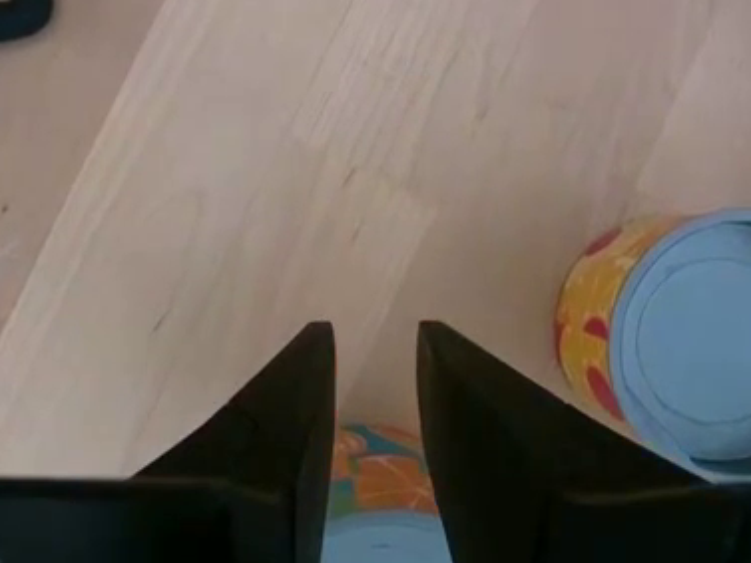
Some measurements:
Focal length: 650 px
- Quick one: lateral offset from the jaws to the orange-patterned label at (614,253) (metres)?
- right by 0.07 m
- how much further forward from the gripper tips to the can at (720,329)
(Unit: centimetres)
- about 4 cm
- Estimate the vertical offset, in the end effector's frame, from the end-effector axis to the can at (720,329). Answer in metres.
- down by 0.02 m
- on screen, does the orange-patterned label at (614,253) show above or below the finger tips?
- above
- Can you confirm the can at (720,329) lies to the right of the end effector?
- yes
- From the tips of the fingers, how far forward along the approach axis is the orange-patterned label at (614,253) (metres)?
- about 0.06 m
